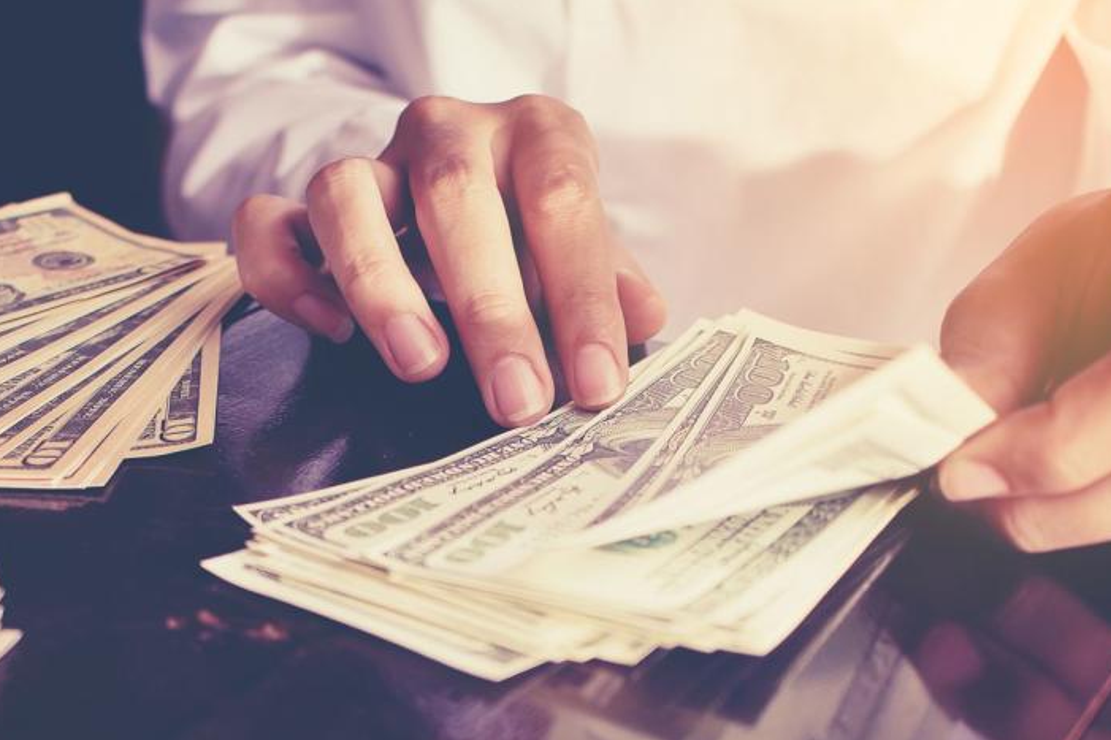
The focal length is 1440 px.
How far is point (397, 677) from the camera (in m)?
0.282
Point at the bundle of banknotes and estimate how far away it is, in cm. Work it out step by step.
Location: (628, 507)
Endpoints: (214, 572), (989, 412)
Span in the image = sqrt((989 - 214)**2 + (572 - 412)**2) = 791 px
Actual span ~ 17.5 cm
Distance = focal length * actual span / span in the image = 1440 * 17.5 / 791 = 31.9 cm
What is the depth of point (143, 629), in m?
0.296
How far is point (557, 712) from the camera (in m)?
0.273
